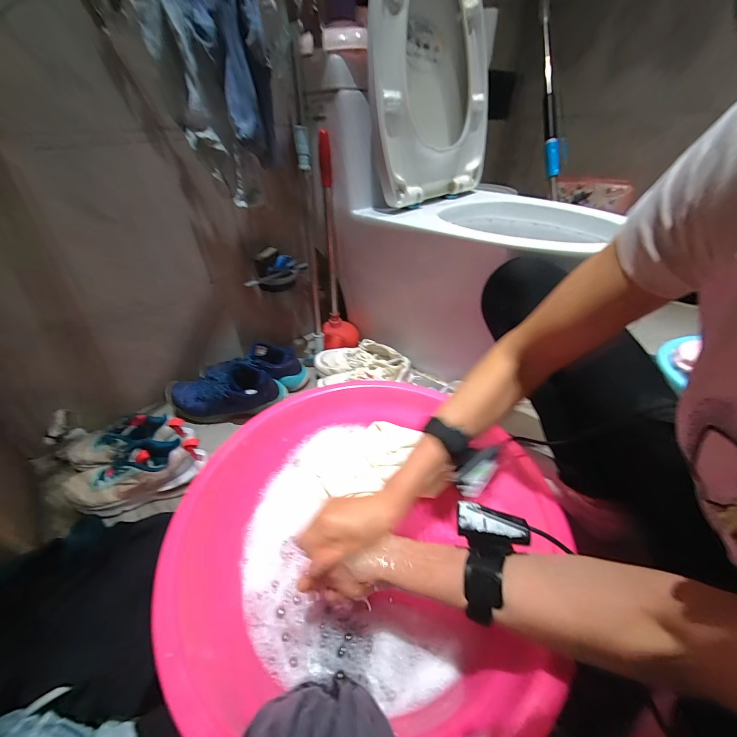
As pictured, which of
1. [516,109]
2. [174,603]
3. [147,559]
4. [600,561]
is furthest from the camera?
[516,109]

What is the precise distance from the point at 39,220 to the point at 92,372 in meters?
0.306

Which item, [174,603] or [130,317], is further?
[130,317]

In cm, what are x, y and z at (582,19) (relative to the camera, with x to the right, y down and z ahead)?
(71.6, -116.8, 104.3)

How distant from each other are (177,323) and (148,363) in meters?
0.119

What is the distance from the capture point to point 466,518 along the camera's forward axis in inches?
12.81

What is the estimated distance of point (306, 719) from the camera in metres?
0.286

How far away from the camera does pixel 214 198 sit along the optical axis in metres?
0.635

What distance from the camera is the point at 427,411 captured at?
1.946ft

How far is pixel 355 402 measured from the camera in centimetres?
61.4

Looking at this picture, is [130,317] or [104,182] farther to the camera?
[130,317]

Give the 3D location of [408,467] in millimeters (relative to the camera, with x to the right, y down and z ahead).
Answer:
(49, 121, 379)

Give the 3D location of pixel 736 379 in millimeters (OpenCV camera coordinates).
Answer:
(249, 8, 210)

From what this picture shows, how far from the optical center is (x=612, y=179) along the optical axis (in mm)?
1090

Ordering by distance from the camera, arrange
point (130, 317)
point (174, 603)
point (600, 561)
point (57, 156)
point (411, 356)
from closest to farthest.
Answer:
point (600, 561)
point (174, 603)
point (57, 156)
point (130, 317)
point (411, 356)

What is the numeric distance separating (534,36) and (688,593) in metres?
1.697

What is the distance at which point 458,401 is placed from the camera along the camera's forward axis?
0.388 meters

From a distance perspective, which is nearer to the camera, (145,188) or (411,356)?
(145,188)

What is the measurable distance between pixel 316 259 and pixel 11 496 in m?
0.785

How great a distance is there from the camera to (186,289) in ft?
2.408

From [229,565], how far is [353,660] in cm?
20.7

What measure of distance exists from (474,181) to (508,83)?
725mm

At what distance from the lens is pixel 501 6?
97.4 centimetres
